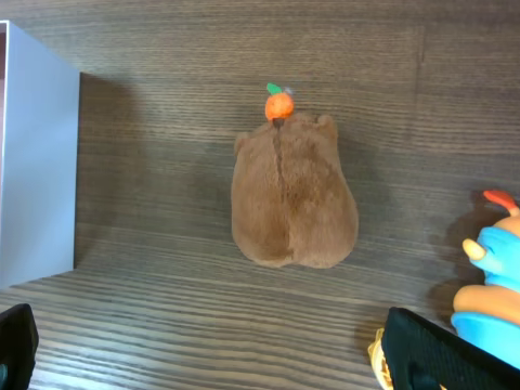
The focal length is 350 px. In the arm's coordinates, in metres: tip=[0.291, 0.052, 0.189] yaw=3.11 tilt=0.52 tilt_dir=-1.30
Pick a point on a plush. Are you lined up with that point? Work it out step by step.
Plush: pixel (294, 202)
Where the gripper would land: (250, 259)
Gap right in the picture: about 0.028 m
Gap up in the picture: about 0.038 m
Picture right, in the arm's axes = (cos(yaw), sin(yaw)) = (cos(3.11), sin(3.11)) = (-1.000, 0.032)
Picture up, in the arm's axes = (-sin(yaw), cos(yaw)) = (-0.032, -1.000)
Move = gap right * picture right + gap up * picture up = 0.028 * (-1.000, 0.032) + 0.038 * (-0.032, -1.000) = (-0.029, -0.037) m
Goal = tip + move = (0.291, 0.052) + (-0.029, -0.037) = (0.262, 0.015) m
Length of the move = sqrt((-0.029)^2 + (-0.037)^2) = 0.047 m
Lined up (within 0.02 m)? 0.047 >= 0.02, so no
